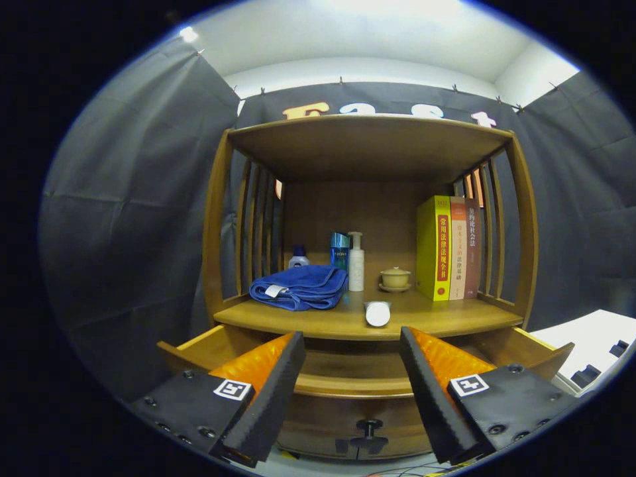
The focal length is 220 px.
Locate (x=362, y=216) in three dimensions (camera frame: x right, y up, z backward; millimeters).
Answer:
(135, 80, -662)

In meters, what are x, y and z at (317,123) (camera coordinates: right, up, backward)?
(-0.011, 0.239, -0.343)

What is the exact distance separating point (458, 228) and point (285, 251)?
0.519 metres

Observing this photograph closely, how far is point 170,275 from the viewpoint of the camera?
0.731 m

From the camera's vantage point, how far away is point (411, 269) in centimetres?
61.4

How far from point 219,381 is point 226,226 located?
1101 mm

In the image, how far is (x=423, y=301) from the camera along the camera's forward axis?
1.420 feet

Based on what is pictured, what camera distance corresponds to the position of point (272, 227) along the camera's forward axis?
2.032 feet

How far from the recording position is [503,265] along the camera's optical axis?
316 millimetres

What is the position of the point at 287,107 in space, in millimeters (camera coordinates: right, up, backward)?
(-238, 960, -1146)

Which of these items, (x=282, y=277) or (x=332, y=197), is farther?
(x=332, y=197)

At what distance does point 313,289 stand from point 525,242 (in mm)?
413

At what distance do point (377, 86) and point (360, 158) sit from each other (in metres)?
1.088

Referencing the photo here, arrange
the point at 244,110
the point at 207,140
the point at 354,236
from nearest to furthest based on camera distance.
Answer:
the point at 354,236, the point at 207,140, the point at 244,110

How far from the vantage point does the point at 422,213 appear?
55.6cm

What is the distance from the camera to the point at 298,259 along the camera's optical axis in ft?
2.125

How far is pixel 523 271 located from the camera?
240 millimetres

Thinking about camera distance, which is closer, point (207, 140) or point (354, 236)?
point (354, 236)

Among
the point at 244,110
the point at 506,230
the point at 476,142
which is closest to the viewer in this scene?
the point at 476,142

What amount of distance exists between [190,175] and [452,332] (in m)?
1.136

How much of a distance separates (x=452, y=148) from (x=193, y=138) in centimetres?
110.1

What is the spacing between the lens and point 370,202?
0.659 metres

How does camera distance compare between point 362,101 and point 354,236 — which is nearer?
point 354,236
